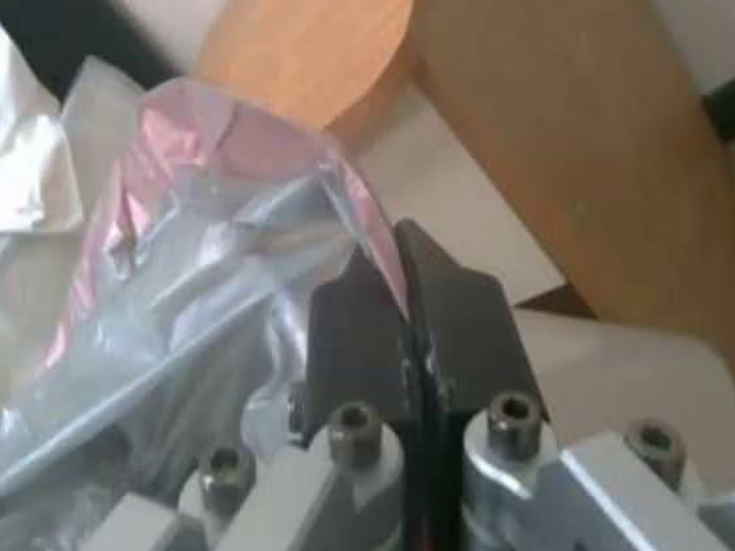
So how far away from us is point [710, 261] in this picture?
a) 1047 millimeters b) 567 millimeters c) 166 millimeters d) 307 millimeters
b

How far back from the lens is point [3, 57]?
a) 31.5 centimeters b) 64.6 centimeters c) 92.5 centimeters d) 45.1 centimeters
b

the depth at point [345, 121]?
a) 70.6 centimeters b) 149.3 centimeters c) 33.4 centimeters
c

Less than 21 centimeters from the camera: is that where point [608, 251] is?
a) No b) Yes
a

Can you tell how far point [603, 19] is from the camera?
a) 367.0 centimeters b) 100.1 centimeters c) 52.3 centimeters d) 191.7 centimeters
c

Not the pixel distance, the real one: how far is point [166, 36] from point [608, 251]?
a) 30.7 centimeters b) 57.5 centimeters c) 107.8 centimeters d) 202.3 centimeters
b

